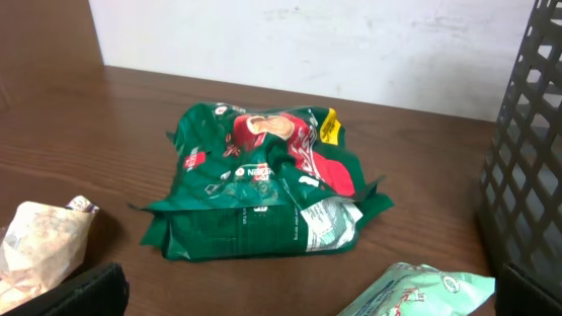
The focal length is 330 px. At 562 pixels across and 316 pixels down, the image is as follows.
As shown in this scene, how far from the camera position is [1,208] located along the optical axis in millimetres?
347

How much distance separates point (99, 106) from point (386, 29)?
496 millimetres

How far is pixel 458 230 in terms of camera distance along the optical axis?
1.144ft

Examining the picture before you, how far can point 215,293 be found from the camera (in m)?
0.275

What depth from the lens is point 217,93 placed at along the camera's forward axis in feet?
2.044

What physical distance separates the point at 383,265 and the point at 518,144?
159mm

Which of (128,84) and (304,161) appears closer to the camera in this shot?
(304,161)

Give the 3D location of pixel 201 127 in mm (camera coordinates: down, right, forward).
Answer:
(-36, -93, 386)

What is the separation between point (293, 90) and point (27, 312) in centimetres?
60.8

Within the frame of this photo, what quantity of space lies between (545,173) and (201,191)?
27.6 cm

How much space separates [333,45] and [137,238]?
44.5cm

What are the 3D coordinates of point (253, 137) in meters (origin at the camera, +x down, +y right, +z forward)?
(-0.019, -0.026, 0.312)

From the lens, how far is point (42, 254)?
22.7 cm

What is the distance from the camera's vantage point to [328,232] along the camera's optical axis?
0.959 feet

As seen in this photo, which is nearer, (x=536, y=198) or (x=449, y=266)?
(x=536, y=198)

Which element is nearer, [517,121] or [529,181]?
[529,181]

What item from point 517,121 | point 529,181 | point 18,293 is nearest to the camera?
point 18,293

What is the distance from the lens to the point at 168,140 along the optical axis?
47.7 centimetres

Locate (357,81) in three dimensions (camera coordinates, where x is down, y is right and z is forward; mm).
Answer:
(-139, 140, 602)

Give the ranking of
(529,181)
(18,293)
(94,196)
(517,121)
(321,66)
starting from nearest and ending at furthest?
(18,293) → (529,181) → (517,121) → (94,196) → (321,66)

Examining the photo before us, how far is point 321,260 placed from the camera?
0.307m

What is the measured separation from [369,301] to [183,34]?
23.42 inches

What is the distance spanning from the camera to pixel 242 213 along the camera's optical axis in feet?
0.889
